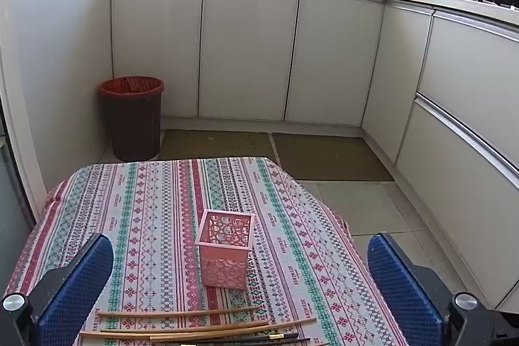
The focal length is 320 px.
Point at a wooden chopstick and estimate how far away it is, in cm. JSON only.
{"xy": [237, 310], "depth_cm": 41.5}
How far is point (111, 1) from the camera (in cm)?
114.3
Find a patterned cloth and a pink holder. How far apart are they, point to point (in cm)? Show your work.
Patterned cloth: pixel (124, 206), depth ≈ 60.1 cm
Pink holder: pixel (226, 234), depth ≈ 48.1 cm
Difference in the image plane ≈ 21.4 cm
Depth difference = 60.1 - 48.1 = 12.0 cm
Distance = √(difference in the image plane² + depth difference²) = √(21.4² + 12.0²) = 24.5 cm
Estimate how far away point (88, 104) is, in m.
1.069
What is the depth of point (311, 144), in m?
1.457
